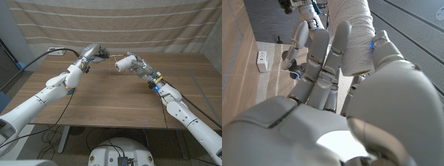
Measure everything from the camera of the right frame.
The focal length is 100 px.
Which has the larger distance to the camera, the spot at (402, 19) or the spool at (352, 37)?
The spot at (402, 19) sits farther back.

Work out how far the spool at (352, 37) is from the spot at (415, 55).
About 52.4 inches.

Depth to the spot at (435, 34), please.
Its depth is about 37.4 inches.

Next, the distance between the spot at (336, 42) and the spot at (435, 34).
That's roughly 53.0 inches.

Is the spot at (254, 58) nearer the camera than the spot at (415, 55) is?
yes

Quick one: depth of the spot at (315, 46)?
Its depth is about 3.9 inches.

